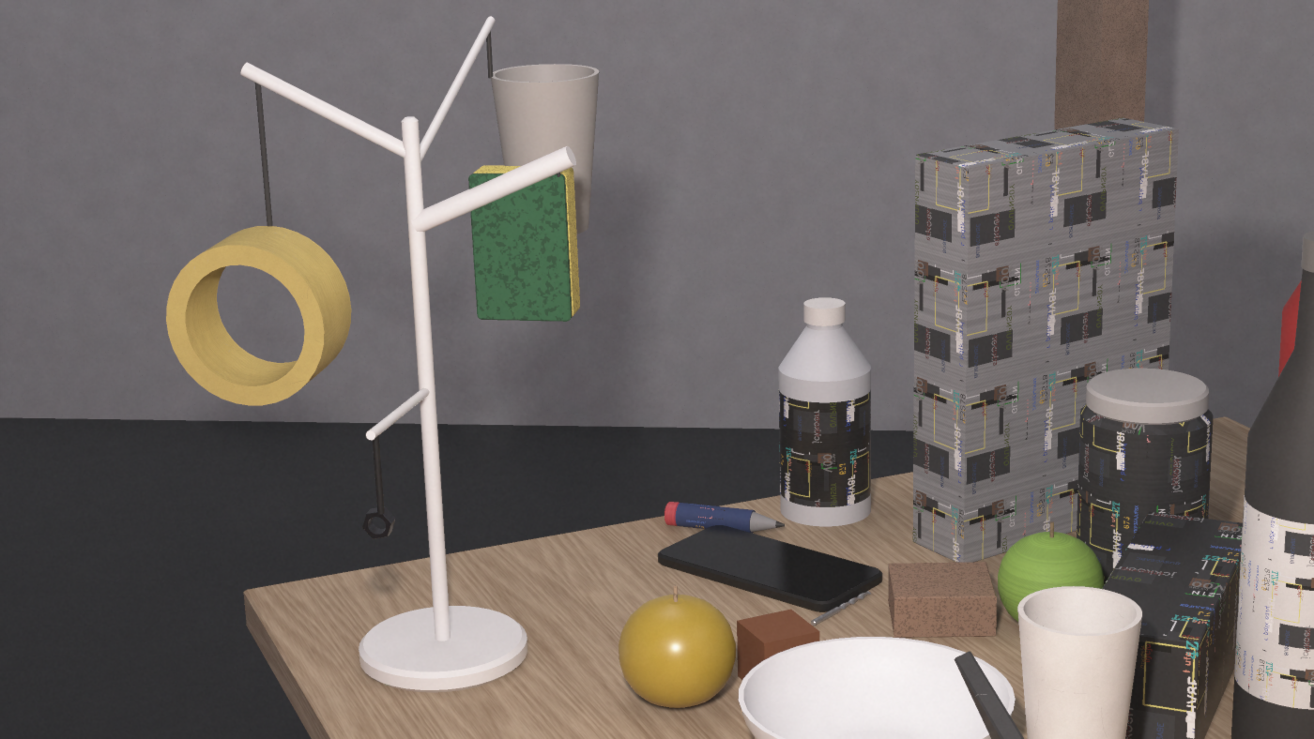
- Assess if the marker at (717, 517) is at a larger distance from the camera than pixel (142, 520).
- No
- What's the distance from my viewpoint to the cup at (549, 119)?
- Approximately 1.45 m
- How far is the phone at (771, 567) from where the picture was taken?
- Approximately 1.51 m
- Is pixel (191, 42) further back in the scene than pixel (1078, 727)?
- Yes
- Which of these two is further from the camera: the sponge at (527, 250), pixel (158, 99)?
- Pixel (158, 99)
- Distance of pixel (756, 523) from the lens?
- Approximately 1.58 m
